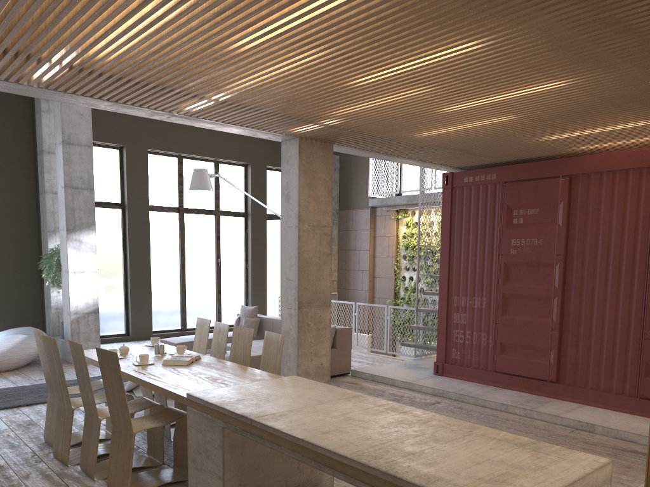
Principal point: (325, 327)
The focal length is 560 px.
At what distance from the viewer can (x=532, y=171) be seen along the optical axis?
288 inches

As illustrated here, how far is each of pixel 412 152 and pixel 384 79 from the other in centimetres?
297

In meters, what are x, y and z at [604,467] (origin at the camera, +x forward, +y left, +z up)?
(2.74, -1.38, -0.69)

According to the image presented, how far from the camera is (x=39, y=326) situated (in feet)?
35.9

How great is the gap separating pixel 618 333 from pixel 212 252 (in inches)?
385

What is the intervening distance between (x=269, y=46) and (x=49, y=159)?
830 cm

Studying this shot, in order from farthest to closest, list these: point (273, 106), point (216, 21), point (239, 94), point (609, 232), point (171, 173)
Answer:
point (171, 173)
point (609, 232)
point (273, 106)
point (239, 94)
point (216, 21)

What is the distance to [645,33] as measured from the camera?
331 cm

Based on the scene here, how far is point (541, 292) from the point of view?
733cm

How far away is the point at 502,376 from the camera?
788 centimetres

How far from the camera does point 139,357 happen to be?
5329 mm

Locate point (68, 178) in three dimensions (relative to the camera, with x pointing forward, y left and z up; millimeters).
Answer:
(9462, 4354, 2532)

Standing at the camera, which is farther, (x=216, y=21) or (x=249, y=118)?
(x=249, y=118)

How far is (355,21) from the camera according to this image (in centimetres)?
319

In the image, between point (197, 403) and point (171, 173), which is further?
point (171, 173)

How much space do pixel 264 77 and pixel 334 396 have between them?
2.47 metres

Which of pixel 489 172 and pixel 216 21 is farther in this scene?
pixel 489 172

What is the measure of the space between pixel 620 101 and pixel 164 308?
34.9 ft

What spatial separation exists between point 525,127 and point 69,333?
803 centimetres

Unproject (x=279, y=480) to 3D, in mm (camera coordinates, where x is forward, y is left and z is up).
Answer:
(4084, 333, -1129)

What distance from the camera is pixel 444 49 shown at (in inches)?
141

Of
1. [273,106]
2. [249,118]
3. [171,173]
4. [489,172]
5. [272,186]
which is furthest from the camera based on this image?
[272,186]

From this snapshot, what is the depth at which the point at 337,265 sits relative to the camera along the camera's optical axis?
578 inches
